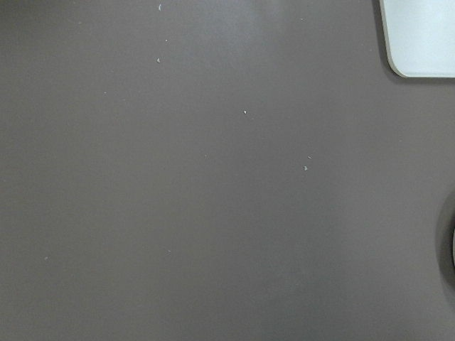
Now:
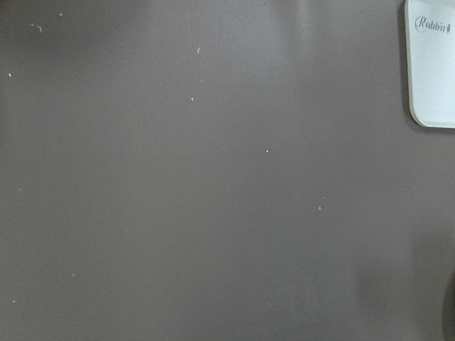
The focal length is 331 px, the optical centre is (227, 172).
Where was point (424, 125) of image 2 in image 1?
[404, 76]
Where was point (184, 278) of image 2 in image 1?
[169, 251]
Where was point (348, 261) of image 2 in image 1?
[340, 221]
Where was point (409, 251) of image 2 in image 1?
[401, 206]
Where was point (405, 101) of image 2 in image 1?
[383, 52]
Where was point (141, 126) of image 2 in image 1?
[104, 92]
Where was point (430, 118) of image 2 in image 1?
[410, 68]
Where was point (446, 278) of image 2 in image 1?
[440, 230]
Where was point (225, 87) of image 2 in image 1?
[193, 45]
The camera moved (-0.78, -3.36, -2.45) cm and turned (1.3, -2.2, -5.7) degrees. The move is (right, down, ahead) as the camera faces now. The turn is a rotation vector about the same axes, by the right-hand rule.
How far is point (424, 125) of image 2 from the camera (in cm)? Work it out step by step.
In image 1: (404, 76)
Lens distortion: small
Without the rotation = (404, 76) rotated by (-1.3, 2.2, 5.7) degrees = (428, 101)
Shift in y = 101 - 125 = -24 px
Pixels from centre = 101 - 172 = -71 px
Depth = (focal length · move down - pixels from centre · move ahead) / shift = (331 · (-3.36) - (-71) · (-2.45)) / (-24) = (-1112.16 - 173.95) / (-24) = -1286.11 / (-24) = 53.6 cm
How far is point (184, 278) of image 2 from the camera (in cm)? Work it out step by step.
In image 1: (169, 251)
Lens distortion: small
Without the rotation = (169, 251) rotated by (-1.3, 2.2, 5.7) degrees = (174, 253)
Shift in y = 253 - 278 = -25 px
Pixels from centre = 253 - 172 = 81 px
Depth = (focal length · move down - pixels from centre · move ahead) / shift = (331 · (-3.36) - 81 · (-2.45)) / (-25) = (-1112.16 - (-198.45)) / (-25) = -913.71 / (-25) = 36.5 cm
